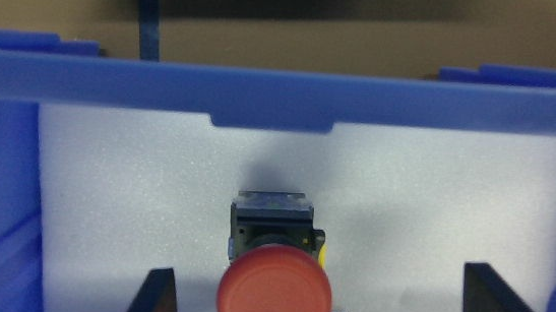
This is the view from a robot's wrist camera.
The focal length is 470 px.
> What depth does the camera see the red button near (273, 299) at?
0.170 metres
> So if I just push forward from here, do I pass within 0.042 metres of the red button near (273, 299)?
Yes
